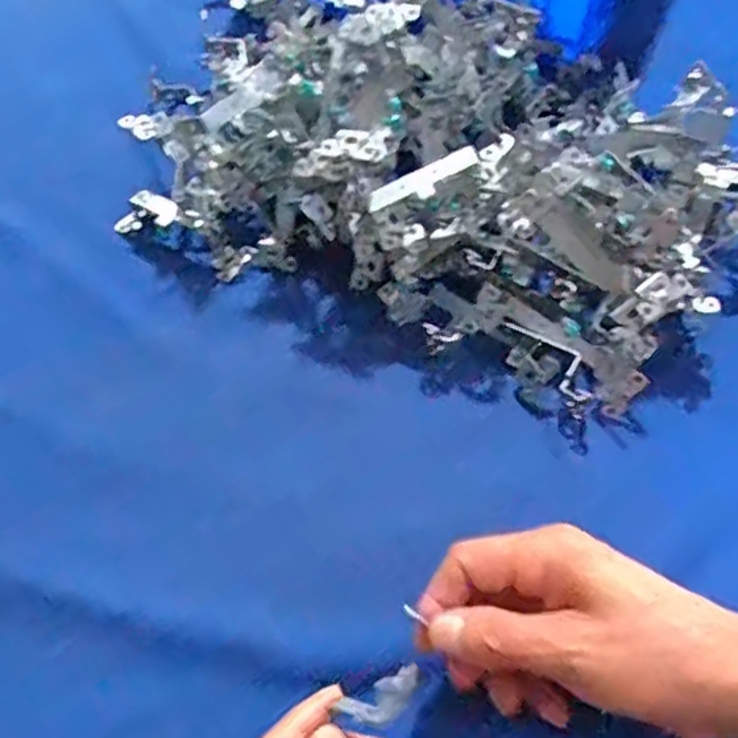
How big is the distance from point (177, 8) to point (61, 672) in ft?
1.785

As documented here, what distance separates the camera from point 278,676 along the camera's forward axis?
376mm

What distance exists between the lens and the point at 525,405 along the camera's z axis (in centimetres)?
44.7

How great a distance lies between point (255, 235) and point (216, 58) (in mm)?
154

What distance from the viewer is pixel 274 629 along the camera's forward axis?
15.37 inches

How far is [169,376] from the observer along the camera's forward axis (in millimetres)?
468

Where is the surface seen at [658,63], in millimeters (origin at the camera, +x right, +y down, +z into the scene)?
(254, -268, 660)

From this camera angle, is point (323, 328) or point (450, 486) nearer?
point (450, 486)

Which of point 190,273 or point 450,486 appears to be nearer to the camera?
point 450,486

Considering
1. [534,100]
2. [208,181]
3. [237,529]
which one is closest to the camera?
[237,529]

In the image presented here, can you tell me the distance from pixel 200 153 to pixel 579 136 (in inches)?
10.28

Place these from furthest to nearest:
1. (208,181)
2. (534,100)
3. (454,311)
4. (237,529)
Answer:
(534,100) > (208,181) > (454,311) > (237,529)

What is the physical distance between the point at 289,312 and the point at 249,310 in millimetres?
27

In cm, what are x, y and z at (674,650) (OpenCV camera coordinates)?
(11.7, 10.8, 28.7)

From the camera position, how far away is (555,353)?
1.455 feet

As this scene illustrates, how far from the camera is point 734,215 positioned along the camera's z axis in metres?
0.478

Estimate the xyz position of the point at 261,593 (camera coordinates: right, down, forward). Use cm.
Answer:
(-5.7, 12.0, 40.1)

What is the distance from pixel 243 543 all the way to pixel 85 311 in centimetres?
19.6

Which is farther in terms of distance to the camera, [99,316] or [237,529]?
[99,316]

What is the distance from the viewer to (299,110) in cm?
48.8

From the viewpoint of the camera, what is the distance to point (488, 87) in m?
0.493

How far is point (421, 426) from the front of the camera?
0.444m

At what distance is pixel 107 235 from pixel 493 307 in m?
0.287
